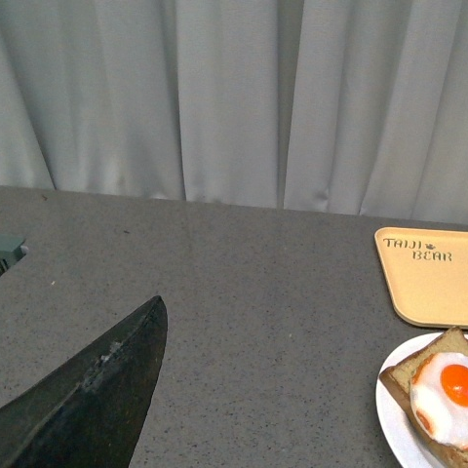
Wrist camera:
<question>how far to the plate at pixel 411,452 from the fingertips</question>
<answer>30.5cm</answer>
